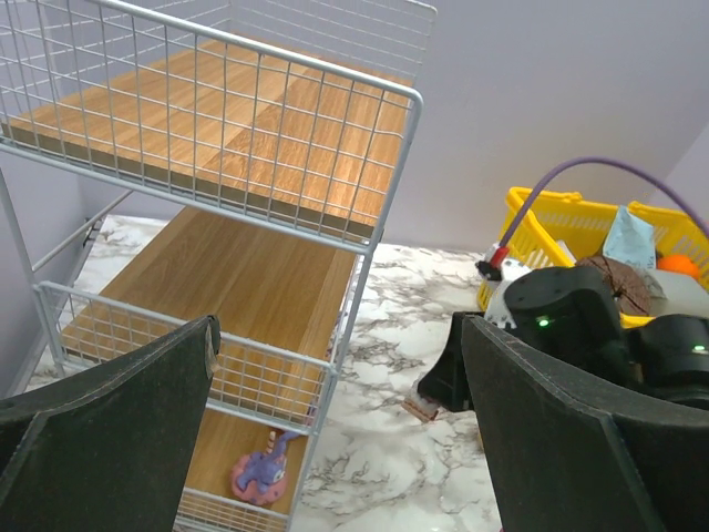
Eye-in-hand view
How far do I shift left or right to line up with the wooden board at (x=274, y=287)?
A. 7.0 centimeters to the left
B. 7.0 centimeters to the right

A. 7.0 centimeters to the left

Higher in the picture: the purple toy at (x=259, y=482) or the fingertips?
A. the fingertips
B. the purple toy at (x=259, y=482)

A. the fingertips

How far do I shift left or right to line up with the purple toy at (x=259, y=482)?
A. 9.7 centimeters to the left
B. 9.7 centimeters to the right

A. 9.7 centimeters to the left

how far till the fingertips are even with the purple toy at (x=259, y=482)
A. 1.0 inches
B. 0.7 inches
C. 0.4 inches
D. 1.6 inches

D. 1.6 inches

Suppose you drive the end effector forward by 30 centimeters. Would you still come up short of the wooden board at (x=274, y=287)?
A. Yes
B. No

B. No

